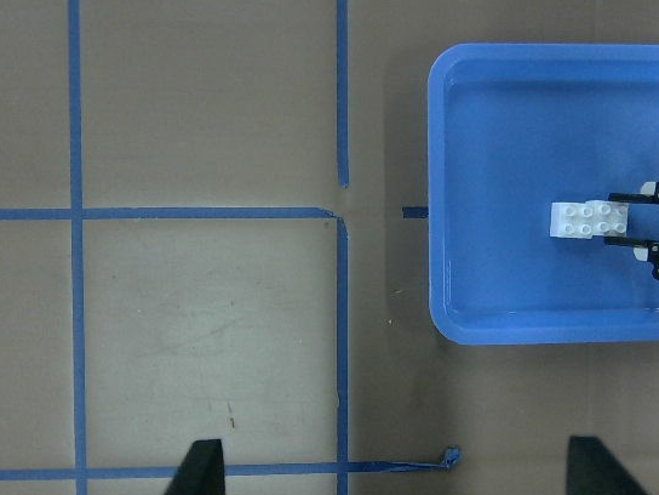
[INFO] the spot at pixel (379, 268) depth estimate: 52.4 cm
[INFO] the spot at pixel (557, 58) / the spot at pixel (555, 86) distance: 3.5 cm
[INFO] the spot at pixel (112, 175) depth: 51.9 cm
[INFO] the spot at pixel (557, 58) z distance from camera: 48.8 cm
